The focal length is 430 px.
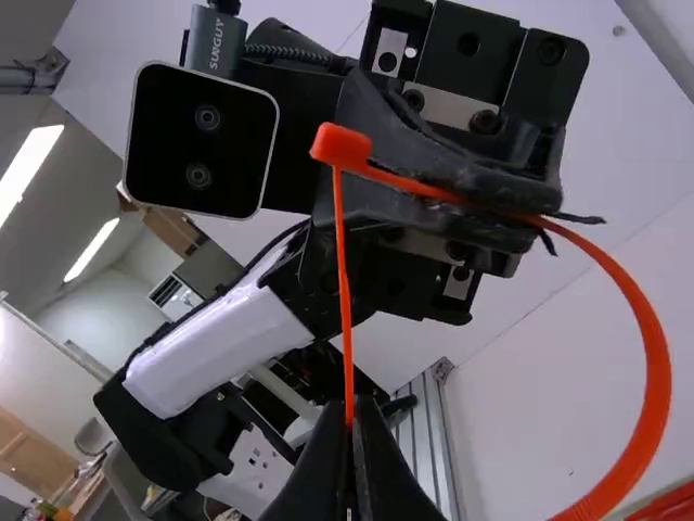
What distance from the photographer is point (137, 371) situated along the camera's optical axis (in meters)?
0.332

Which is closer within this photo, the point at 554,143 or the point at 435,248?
the point at 554,143

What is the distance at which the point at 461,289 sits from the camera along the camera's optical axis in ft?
0.513

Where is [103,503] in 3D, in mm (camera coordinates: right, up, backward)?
(-1345, -1304, -2311)

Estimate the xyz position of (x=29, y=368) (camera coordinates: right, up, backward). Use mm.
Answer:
(-2468, -797, -3260)

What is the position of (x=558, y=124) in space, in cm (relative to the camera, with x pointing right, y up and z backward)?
(6.3, 4.2, -12.6)

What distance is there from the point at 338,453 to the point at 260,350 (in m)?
0.231

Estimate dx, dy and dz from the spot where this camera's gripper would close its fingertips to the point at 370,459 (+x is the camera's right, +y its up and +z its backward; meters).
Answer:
(0.003, 0.005, 0.030)

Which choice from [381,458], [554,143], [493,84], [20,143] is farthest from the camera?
[20,143]

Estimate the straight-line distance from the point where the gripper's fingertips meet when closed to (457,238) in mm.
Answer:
50

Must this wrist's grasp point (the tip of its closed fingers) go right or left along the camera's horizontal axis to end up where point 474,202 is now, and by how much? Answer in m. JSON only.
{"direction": "right", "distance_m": 0.019}

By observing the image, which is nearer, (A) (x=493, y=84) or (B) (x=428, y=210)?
(B) (x=428, y=210)

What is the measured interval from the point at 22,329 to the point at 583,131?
417.7 centimetres

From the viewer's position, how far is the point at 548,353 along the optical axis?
72.8 cm

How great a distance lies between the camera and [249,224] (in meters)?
0.839

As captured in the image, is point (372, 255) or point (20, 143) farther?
point (20, 143)

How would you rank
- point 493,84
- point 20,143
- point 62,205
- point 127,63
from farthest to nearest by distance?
point 62,205 > point 20,143 > point 127,63 > point 493,84

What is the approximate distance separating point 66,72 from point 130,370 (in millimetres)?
693

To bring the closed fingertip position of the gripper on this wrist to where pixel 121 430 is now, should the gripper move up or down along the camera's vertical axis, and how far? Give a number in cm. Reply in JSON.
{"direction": "down", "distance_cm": 10.0}

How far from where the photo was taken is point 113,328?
16.029 ft

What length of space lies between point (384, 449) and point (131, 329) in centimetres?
556.8

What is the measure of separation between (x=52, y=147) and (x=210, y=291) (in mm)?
2138

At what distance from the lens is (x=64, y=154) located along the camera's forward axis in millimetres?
3116

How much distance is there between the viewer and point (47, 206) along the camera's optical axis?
11.097ft

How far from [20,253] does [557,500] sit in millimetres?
4230

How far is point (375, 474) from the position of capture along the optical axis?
6.1 centimetres

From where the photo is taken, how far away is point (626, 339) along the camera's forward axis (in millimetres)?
624
